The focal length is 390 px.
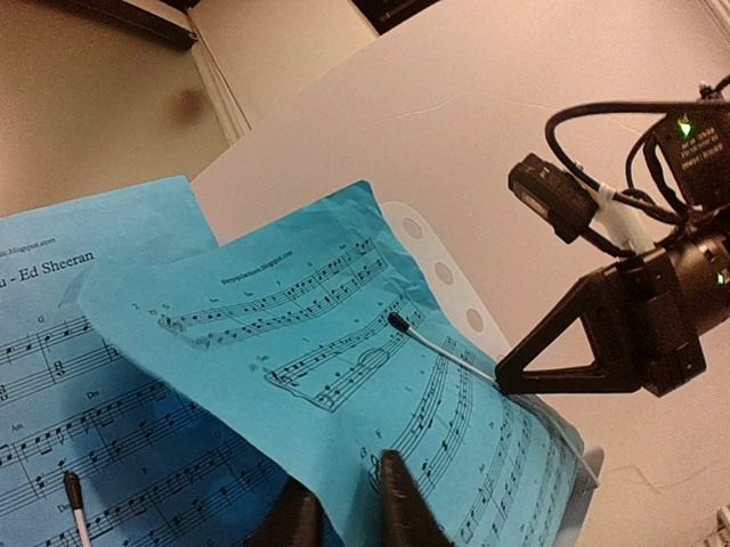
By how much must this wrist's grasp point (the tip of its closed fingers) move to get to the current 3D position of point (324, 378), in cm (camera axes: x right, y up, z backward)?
(-1.3, 0.4, -7.1)

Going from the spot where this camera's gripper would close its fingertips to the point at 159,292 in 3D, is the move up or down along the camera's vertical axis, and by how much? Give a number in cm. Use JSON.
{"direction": "up", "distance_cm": 4.2}

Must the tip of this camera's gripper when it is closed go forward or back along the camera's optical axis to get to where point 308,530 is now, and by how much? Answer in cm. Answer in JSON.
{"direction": "back", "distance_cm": 3.3}

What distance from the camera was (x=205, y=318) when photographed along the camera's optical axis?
15.3 centimetres

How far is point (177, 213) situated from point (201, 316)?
2.35 inches

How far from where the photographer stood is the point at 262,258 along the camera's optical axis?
19.1cm

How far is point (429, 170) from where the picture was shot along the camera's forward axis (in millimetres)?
505

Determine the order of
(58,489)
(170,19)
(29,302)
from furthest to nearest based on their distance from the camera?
(170,19)
(29,302)
(58,489)

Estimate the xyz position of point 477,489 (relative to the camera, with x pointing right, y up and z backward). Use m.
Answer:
(0.058, -0.106, -0.157)

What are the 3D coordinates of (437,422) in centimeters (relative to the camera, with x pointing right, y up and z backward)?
(4.0, -7.5, -17.4)

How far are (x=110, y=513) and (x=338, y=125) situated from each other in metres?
0.54

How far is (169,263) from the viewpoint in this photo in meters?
0.16

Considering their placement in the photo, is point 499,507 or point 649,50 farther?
point 649,50

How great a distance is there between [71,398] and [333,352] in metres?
0.12

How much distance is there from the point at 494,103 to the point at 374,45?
0.20m

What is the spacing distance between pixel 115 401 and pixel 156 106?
3.909 feet

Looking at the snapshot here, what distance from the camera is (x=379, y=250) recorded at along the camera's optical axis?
0.24 metres

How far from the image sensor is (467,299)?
11.22 inches

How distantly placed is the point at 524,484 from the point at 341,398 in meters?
0.12

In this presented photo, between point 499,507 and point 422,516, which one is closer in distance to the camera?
point 422,516

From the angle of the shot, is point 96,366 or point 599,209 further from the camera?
point 599,209

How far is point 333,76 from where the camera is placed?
0.54 m

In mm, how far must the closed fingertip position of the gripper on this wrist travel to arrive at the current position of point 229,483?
67

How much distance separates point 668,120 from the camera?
155mm

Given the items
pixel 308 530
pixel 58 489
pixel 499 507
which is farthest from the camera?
pixel 499 507

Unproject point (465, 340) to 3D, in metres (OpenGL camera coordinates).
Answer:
(0.074, -0.049, -0.248)

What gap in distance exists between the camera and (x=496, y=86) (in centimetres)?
46.0
